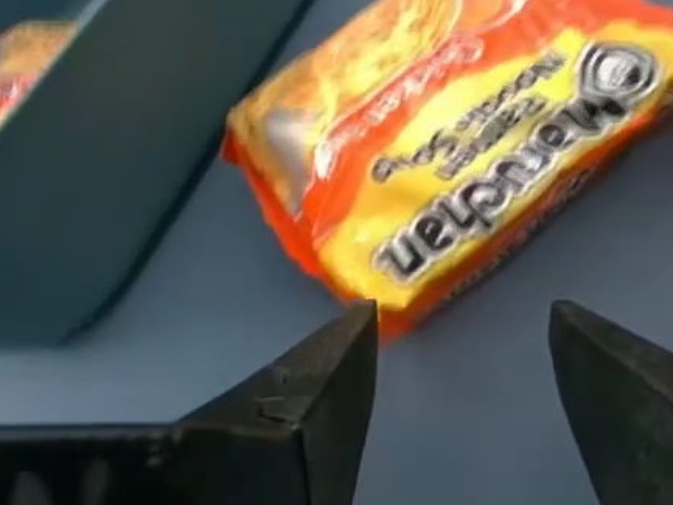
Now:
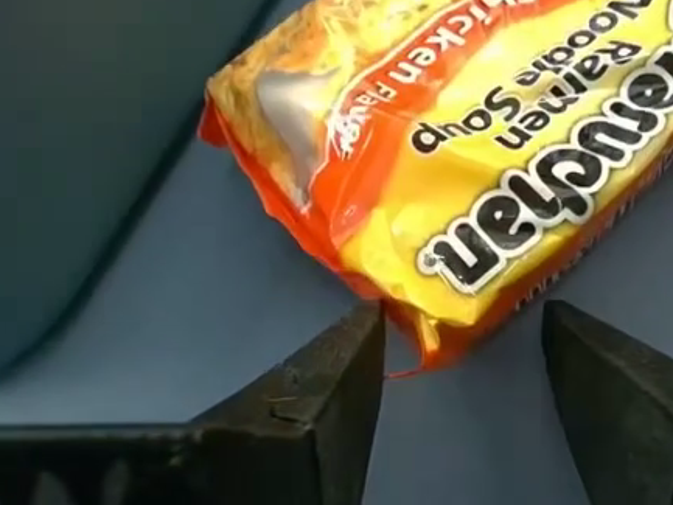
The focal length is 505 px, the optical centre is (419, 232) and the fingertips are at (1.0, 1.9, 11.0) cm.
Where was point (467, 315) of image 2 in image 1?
[401, 302]
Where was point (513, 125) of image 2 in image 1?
[448, 161]
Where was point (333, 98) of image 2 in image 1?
[320, 133]
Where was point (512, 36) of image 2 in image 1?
[457, 88]
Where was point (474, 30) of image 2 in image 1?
[431, 82]
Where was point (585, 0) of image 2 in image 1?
[515, 61]
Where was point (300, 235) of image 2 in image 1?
[289, 240]
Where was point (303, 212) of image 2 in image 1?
[294, 222]
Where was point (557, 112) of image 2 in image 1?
[481, 153]
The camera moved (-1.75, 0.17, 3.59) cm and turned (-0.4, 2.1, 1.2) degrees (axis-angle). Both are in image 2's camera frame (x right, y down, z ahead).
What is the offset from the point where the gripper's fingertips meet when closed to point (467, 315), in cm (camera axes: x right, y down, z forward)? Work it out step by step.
Same point in image 1: (401, 302)
Lens distortion: small
Corrected for the turn = (401, 302) rotated by (0.4, -2.1, -1.2) degrees = (384, 299)
Disparity in x = 384 - 467 = -83 px
Pixels from centre = 384 - 419 = -35 px
Depth = (focal length · move right - pixels from centre · move ahead) / disparity = (505 · (-1.75) - (-35) · 3.59) / (-83) = (-883.75 - (-125.65)) / (-83) = -758.1 / (-83) = 9.1 cm
Right of the camera = (x - centre x) · depth / focal length = (467 - 419) · 9.1 / 505 = 0.9 cm
Down from the camera = (y - centre y) · depth / focal length = (315 - 232) · 9.1 / 505 = 1.5 cm
Offset = (right, down, depth) - fingertips = (0.9, 1.5, 9.1) - (1.0, 1.9, 11.0) = (-0.1, -0.4, -1.9) cm
Is that point where the fingertips would close? maybe
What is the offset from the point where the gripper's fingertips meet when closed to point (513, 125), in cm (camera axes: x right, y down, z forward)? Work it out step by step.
Same point in image 1: (448, 161)
Lens distortion: small
Corrected for the turn = (448, 161) rotated by (0.4, -2.1, -1.2) degrees = (428, 157)
Disparity in x = 428 - 513 = -85 px
Pixels from centre = 428 - 419 = 9 px
Depth = (focal length · move right - pixels from centre · move ahead) / disparity = (505 · (-1.75) - 9 · 3.59) / (-85) = (-883.75 - 32.31) / (-85) = -916.06 / (-85) = 10.8 cm
Right of the camera = (x - centre x) · depth / focal length = (513 - 419) · 10.8 / 505 = 2.0 cm
Down from the camera = (y - centre y) · depth / focal length = (125 - 232) · 10.8 / 505 = -2.3 cm
Offset = (right, down, depth) - fingertips = (2.0, -2.3, 10.8) - (1.0, 1.9, 11.0) = (1.0, -4.2, -0.2) cm
Is that point where the fingertips would close? no
